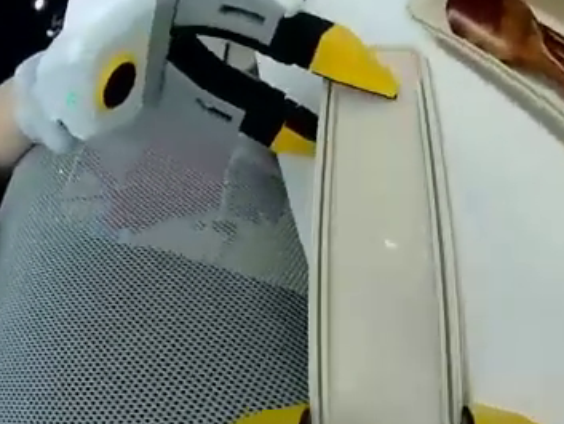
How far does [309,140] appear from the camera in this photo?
0.622 ft

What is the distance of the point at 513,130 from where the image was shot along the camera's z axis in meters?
0.11

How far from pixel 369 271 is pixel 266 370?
0.11 metres

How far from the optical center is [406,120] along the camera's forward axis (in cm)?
15.2

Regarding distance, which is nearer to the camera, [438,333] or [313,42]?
[438,333]

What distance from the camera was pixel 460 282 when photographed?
11.8 cm

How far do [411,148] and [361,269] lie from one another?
6.2cm

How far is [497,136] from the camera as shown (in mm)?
120

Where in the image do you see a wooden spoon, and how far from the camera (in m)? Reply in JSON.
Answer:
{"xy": [497, 21], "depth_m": 0.114}

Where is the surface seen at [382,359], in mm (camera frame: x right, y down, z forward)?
(36, 54, 112)

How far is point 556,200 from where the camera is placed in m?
0.09

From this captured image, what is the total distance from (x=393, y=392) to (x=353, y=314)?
34 millimetres

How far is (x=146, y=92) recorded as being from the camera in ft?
0.55

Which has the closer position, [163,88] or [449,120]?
[449,120]

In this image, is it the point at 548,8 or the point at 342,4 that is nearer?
the point at 548,8

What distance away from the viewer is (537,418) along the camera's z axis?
0.07 m

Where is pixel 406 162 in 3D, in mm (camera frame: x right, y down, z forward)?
(54, -23, 142)

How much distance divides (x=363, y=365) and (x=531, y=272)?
7.2 cm
